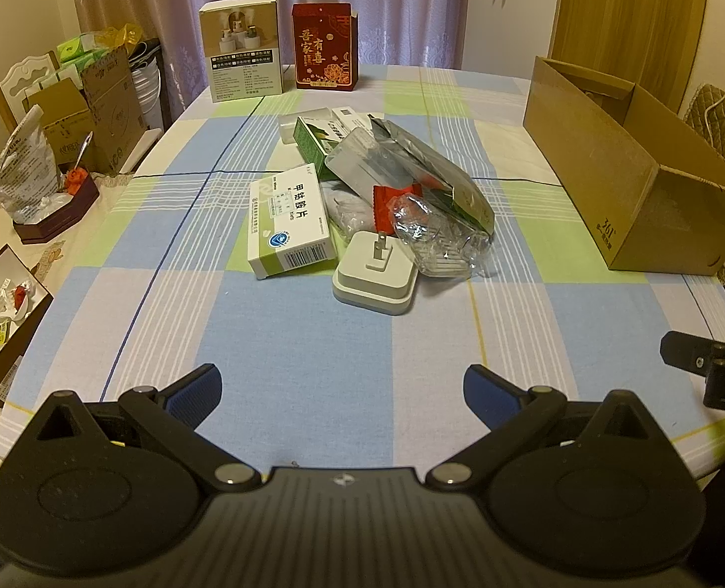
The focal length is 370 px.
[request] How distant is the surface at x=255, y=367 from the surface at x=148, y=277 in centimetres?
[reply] 15.0 centimeters
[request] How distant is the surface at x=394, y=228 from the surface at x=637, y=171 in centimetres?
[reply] 24.2 centimeters
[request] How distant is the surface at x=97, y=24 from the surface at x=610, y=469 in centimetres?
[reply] 214.8 centimeters
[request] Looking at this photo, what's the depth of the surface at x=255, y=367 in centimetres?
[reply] 25.5 centimeters
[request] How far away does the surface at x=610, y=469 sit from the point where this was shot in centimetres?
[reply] 5.4 centimeters
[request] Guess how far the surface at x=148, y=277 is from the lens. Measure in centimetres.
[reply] 30.6 centimeters
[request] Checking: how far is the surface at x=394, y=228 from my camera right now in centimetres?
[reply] 30.2 centimeters
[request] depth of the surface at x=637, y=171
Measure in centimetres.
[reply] 26.1 centimeters
